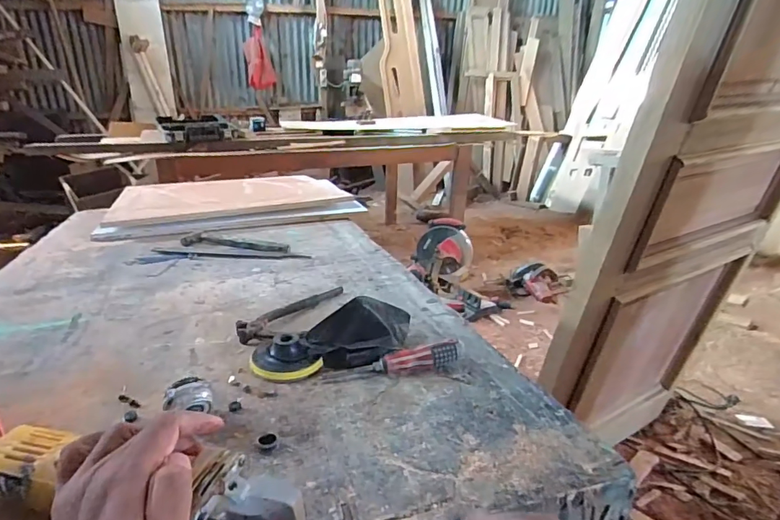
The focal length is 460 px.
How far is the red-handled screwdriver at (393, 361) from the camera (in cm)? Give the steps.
Opposite edges: (325, 378), (460, 350)
True size parallel to the image plane ≈ 16.5 cm
Apparent size = √((460 − 325)² + (378 − 350)²) = 138 px
Distance = focal length × true size / apparent size = 460 × 16.5 / 138 = 55.0 cm
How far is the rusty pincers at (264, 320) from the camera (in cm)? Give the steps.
Opposite edges: (235, 330), (342, 293)
True size parallel to the image plane ≈ 17.2 cm
Apparent size = √((342 − 235)² + (330 − 293)²) = 113 px
Distance = focal length × true size / apparent size = 460 × 17.2 / 113 = 70.0 cm
